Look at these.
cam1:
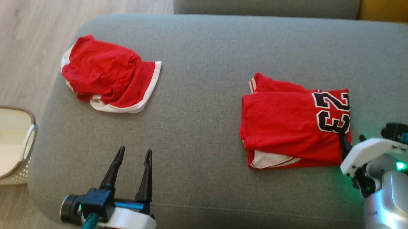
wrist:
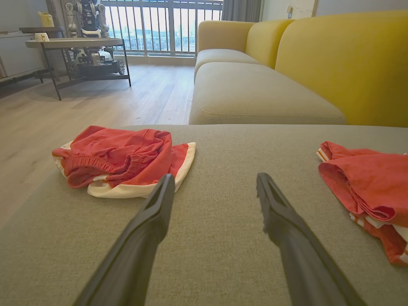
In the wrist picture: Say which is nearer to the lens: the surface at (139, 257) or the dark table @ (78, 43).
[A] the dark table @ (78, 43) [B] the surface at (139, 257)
B
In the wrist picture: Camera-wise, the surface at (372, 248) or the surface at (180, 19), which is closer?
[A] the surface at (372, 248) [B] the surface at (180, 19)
A
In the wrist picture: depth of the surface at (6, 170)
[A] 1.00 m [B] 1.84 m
A
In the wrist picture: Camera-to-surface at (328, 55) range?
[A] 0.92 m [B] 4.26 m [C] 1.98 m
A
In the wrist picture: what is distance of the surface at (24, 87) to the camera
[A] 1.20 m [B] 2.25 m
B
